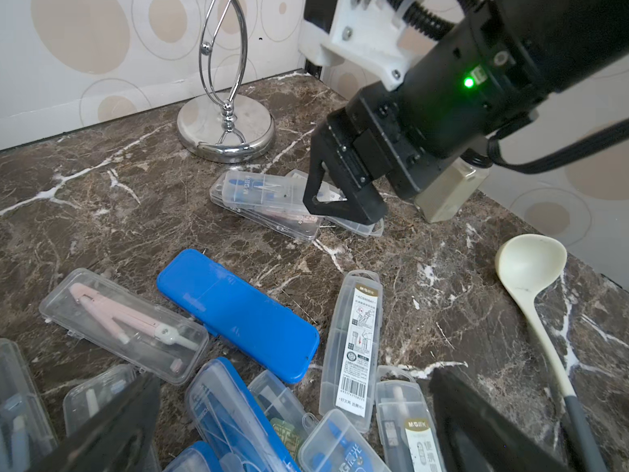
Nearer to camera: pixel (509, 288), or the smooth opaque blue plastic case near (237, 315)? -> smooth opaque blue plastic case near (237, 315)
Looking at this photo, what's the depth of the pink compass near (134, 317) in inches? Roughly is fine. Leave out the unit. -> 9
Using depth, how far is the white barcode label near (354, 344) from pixel (40, 416) in inches? Roughly is fine. Leave out the unit. -> 9
The grey handle near (583, 435) — depth in inches? Roughly is fine. Leave out the unit. -> 10
